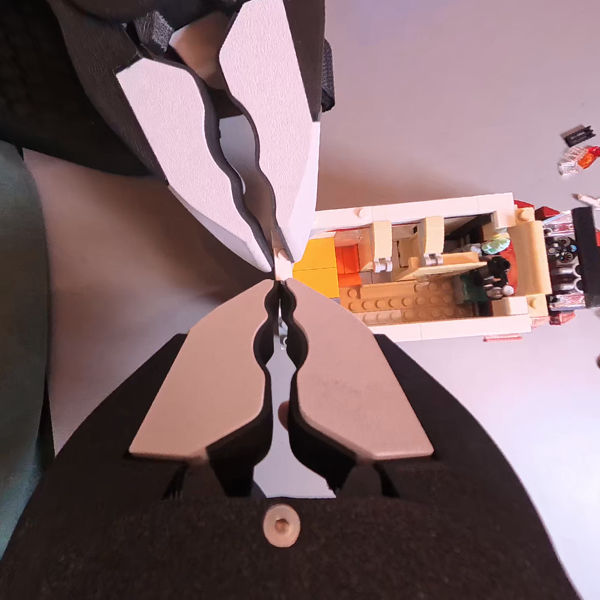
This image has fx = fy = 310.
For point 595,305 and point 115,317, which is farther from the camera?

Of point 595,305 and point 115,317, the more distant from the viewpoint is point 115,317.

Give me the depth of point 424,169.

Looking through the camera, point 424,169 is about 224 mm away.

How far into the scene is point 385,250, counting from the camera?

The distance between the camera and point 385,250 comes out to 152 mm.

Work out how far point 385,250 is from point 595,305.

From point 385,250 to point 595,305 it is 104 mm.

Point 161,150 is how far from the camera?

The z-distance from the camera to point 161,150 is 122 mm.

